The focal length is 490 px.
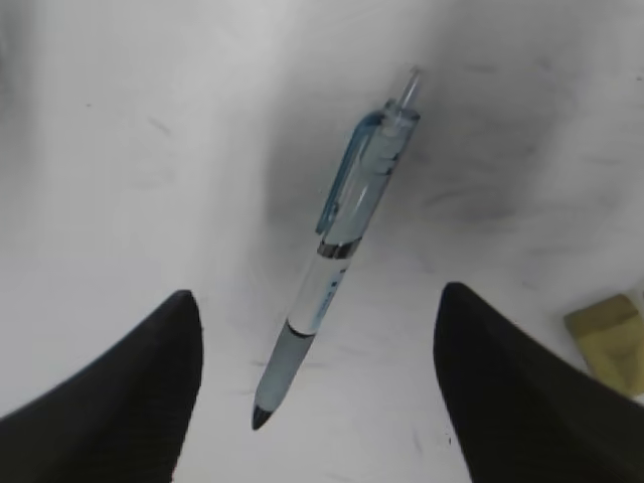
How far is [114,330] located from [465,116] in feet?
0.486

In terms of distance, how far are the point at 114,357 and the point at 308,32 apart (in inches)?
3.90

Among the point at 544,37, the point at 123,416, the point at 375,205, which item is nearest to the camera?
the point at 123,416

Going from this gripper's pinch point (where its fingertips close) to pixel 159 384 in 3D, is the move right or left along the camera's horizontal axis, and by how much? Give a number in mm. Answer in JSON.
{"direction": "left", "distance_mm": 30}

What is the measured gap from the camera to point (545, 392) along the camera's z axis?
76 mm

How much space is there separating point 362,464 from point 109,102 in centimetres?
17.5

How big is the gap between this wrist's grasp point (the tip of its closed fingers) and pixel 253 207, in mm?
57

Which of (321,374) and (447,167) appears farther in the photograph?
(321,374)

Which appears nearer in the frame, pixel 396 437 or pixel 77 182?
pixel 77 182

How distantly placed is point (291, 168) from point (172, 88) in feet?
0.140

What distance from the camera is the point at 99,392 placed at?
7.6 cm

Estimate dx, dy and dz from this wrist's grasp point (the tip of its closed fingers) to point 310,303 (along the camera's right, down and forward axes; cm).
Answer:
(-0.4, 0.3, 5.7)

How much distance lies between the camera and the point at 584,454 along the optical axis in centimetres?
6.0

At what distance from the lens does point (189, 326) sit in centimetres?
11.1

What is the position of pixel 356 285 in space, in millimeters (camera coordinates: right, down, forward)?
(11, 22, 174)

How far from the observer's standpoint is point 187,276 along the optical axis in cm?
17.7

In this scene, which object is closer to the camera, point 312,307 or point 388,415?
point 312,307

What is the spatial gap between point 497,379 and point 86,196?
139mm

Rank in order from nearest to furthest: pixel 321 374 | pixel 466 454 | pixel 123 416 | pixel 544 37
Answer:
pixel 123 416
pixel 466 454
pixel 544 37
pixel 321 374

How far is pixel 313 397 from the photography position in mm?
199

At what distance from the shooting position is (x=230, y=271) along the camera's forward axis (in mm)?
175

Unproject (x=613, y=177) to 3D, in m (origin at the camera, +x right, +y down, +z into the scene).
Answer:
(0.088, -0.014, 0.152)

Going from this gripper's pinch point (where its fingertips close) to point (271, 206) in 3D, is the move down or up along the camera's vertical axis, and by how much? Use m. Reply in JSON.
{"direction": "up", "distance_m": 0.031}

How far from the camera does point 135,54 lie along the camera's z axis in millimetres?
145

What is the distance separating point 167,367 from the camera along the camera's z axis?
0.320 ft

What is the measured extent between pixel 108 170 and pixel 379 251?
0.305 ft

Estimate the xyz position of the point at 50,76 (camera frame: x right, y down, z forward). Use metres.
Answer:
(-0.082, -0.044, 0.149)
